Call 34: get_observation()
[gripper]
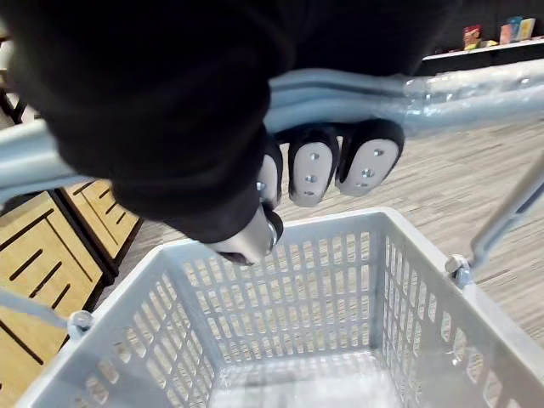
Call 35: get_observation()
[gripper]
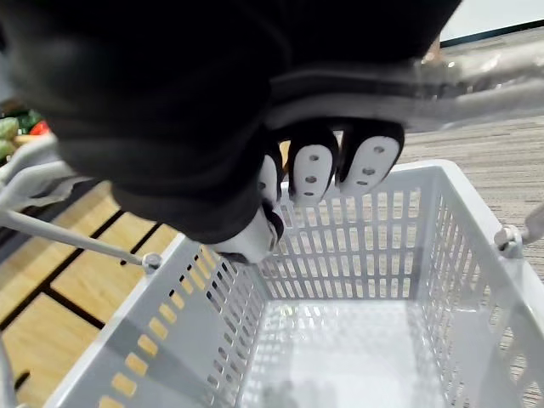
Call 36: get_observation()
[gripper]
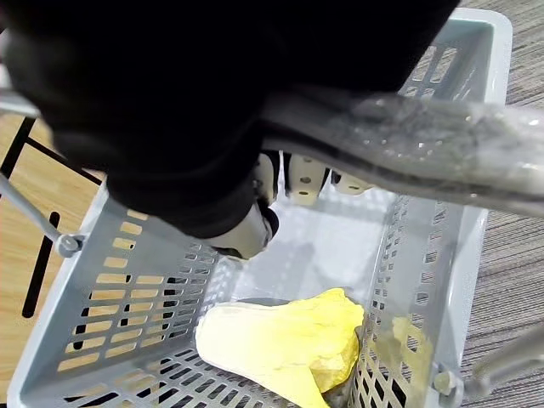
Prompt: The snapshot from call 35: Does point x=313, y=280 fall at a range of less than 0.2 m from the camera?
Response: no

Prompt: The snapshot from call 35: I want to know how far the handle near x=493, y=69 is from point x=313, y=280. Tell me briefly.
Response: About 0.321 m apart.

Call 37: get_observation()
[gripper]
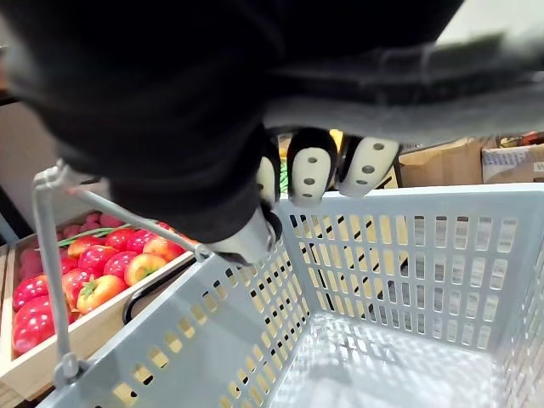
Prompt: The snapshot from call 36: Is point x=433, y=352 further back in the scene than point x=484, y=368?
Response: yes

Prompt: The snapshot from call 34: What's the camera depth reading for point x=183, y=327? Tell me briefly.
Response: Approximately 0.294 m.

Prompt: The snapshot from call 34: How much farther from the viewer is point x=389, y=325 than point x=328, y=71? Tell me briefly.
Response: By about 0.207 m.

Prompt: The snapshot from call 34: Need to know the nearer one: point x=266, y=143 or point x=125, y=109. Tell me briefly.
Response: It's point x=125, y=109.

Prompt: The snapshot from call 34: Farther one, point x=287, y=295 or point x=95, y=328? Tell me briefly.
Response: Point x=287, y=295 is further.

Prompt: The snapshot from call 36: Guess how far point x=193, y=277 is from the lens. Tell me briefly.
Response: It's roughly 0.334 m from the lens.

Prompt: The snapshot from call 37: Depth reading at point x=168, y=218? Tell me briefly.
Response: Roughly 0.071 m.

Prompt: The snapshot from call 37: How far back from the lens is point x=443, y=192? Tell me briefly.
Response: Estimated at 0.208 m.

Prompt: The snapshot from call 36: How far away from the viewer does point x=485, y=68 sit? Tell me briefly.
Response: About 0.152 m from the camera.

